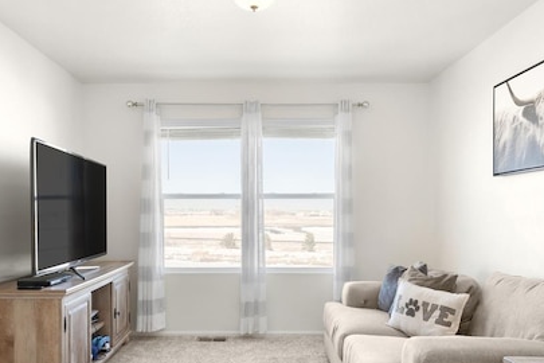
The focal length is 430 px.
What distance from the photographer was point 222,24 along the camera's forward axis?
10.1ft

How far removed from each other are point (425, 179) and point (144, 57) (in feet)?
9.70

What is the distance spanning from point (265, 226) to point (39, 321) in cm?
234

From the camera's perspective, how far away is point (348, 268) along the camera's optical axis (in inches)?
164

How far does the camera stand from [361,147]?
4.47 m

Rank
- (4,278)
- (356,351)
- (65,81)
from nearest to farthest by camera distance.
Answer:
(356,351), (4,278), (65,81)

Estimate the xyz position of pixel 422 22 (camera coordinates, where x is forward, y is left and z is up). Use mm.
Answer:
(3121, -1042, 1096)

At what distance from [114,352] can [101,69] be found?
2.58m

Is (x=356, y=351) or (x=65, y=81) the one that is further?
(x=65, y=81)

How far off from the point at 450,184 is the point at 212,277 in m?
2.46

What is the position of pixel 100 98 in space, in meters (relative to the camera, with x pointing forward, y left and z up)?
(4.41, 1.77, 0.84)

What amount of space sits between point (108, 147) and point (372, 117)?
8.99ft

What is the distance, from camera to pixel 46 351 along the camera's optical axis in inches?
97.7

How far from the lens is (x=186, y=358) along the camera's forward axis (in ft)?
11.6

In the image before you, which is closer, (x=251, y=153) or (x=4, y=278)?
(x=4, y=278)

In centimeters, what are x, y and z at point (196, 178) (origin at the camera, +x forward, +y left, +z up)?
(439, 78, 3)

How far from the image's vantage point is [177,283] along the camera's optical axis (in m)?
4.26

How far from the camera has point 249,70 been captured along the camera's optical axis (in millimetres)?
4091

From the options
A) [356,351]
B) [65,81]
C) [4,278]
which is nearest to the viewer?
[356,351]

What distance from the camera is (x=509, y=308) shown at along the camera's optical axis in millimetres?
2449

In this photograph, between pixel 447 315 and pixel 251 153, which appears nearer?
pixel 447 315

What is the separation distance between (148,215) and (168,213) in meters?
0.28

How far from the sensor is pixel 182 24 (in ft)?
10.1
